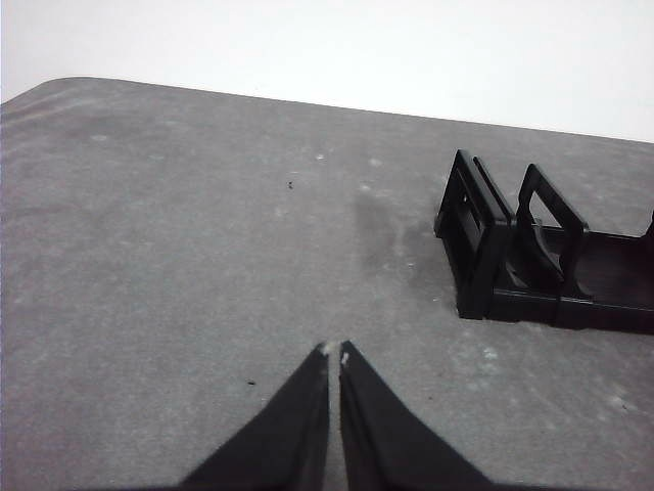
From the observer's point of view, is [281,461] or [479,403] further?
[479,403]

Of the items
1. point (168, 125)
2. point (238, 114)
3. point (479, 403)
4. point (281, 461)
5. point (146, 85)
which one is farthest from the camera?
point (146, 85)

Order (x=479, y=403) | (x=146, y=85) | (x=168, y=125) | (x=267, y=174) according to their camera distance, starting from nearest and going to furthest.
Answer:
(x=479, y=403) < (x=267, y=174) < (x=168, y=125) < (x=146, y=85)

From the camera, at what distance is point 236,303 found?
12.14 inches

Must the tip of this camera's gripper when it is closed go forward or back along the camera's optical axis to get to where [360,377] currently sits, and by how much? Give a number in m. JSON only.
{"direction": "back", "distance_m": 0.024}

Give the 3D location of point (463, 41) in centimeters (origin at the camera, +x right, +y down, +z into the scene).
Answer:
(18.4, -29.3, 66.7)

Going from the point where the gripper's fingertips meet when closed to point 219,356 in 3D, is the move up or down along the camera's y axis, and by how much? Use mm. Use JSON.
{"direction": "down", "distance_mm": 34}

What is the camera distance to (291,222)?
0.405 m

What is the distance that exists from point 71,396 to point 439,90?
2.079ft

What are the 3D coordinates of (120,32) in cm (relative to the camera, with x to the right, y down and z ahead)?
(-30.5, -30.4, 66.3)

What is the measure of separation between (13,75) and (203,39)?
11.68 inches

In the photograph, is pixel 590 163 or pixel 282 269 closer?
pixel 282 269

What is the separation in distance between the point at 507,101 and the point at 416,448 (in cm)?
73.2

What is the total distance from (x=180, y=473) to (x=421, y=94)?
0.631 metres

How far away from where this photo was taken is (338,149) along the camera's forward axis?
0.567m

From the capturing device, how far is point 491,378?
280 mm

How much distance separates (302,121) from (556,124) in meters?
0.403

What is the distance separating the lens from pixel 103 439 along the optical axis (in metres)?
0.218

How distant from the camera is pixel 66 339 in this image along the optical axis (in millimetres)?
267

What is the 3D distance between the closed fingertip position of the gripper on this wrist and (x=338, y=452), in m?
0.127

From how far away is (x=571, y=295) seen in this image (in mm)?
323

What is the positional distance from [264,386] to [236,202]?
213 mm

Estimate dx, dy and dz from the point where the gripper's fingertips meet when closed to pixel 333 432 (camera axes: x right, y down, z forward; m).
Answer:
(-0.002, 0.065, 0.115)

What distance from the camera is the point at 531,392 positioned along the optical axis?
27.6 centimetres

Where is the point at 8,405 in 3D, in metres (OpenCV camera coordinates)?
(-0.159, 0.078, 0.226)

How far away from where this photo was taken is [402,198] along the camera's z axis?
472 mm

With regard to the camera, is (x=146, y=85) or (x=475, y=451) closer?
(x=475, y=451)
